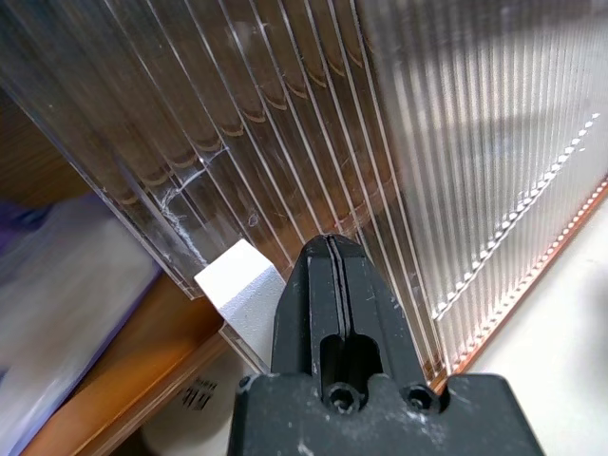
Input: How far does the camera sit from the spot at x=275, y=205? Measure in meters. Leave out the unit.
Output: 0.130
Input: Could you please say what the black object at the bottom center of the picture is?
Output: A robot gripper
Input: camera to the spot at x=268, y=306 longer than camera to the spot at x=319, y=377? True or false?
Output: True.
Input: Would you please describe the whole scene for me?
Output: Transparent ribbed panels slant across the view, with a brown surface visible behind some of them. A black gripper reaches in from the bottom edge, next to a small white rectangular piece. A blurry white and purple item lies to the left, and a pale surface is on the right.
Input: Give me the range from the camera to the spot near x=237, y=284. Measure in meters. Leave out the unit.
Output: 0.101
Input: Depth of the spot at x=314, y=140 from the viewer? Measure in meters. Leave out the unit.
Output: 0.128
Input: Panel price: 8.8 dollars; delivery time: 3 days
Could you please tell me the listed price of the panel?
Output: The listed price of the panel is 8.8 dollars.
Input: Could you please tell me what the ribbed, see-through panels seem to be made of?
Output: Clear plastic
